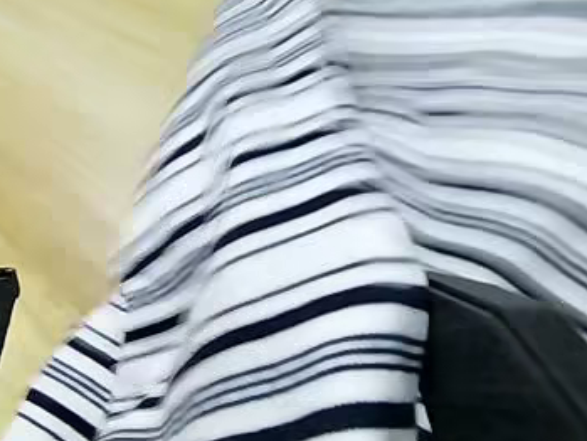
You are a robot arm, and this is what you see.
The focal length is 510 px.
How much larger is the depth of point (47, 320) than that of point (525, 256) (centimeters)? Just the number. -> 2.3
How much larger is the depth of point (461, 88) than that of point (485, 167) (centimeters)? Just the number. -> 2.2
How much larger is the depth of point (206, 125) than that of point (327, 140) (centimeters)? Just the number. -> 3.2
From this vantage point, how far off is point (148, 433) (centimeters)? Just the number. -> 11.3
